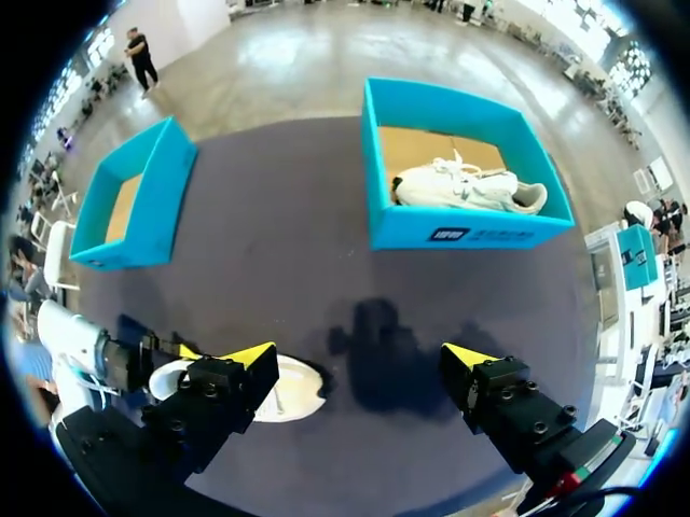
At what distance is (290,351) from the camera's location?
1.083 feet

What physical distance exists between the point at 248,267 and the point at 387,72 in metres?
2.396

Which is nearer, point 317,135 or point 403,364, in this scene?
point 403,364

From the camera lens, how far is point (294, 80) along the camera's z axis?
5.226 feet

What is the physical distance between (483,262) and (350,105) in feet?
5.752

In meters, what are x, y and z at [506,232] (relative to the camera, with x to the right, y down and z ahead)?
(0.234, -0.052, 0.308)

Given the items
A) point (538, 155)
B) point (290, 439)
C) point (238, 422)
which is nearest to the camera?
point (238, 422)

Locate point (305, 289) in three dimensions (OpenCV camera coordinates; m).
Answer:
(-0.087, 0.039, 0.356)

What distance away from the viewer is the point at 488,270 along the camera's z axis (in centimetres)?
38.3

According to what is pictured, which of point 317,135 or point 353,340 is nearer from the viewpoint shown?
point 353,340

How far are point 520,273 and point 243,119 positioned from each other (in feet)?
6.909

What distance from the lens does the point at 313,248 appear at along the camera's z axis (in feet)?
1.221

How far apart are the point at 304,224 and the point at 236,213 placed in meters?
0.141

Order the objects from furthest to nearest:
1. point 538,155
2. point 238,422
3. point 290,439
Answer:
point 538,155, point 290,439, point 238,422

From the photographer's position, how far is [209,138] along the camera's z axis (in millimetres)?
428

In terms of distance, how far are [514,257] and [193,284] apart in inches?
25.14

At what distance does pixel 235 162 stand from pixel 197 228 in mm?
168

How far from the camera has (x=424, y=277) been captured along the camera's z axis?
1.222 feet

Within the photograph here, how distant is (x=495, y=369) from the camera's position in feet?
0.220

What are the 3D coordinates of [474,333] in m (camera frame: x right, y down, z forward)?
(0.204, 0.122, 0.354)

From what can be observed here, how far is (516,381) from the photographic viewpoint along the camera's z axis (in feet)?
0.200

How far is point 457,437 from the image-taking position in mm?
304

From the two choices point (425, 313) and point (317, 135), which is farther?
point (317, 135)
